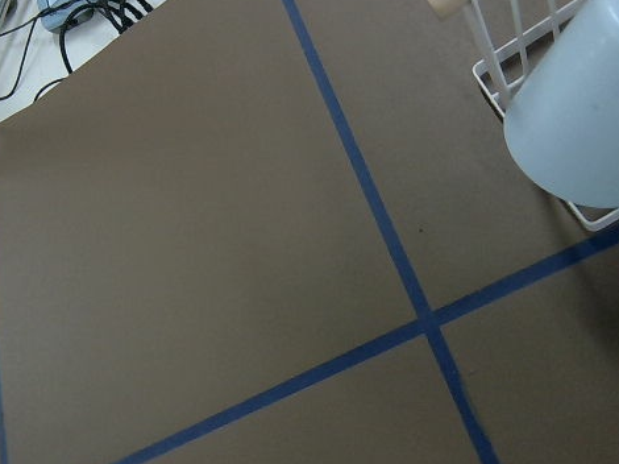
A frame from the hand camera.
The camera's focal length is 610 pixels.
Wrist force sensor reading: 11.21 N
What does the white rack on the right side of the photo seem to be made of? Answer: It seems to be made of plastic or coated wire.
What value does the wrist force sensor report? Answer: 11.21 N
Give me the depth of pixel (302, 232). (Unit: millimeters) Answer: 448
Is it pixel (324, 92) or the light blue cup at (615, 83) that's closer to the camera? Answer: light blue cup at (615, 83)
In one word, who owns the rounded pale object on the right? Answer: Unknown
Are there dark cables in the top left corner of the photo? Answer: Yes, there are.
